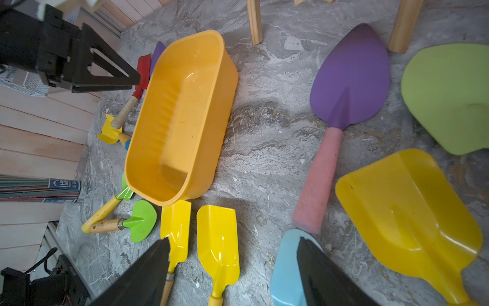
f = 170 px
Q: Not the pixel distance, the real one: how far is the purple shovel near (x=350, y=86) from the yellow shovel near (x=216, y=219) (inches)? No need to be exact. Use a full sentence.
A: The actual distance between the purple shovel near (x=350, y=86) and the yellow shovel near (x=216, y=219) is close to 9 in.
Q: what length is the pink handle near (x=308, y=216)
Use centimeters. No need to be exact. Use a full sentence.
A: In real life, the pink handle near (x=308, y=216) is about 11 cm long.
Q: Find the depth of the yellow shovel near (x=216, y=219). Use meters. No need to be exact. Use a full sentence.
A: The estimated depth of the yellow shovel near (x=216, y=219) from the camera is 0.23 m.
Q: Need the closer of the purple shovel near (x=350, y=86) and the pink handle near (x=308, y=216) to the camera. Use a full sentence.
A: Of the purple shovel near (x=350, y=86) and the pink handle near (x=308, y=216), the one in front from the camera's view is the pink handle.
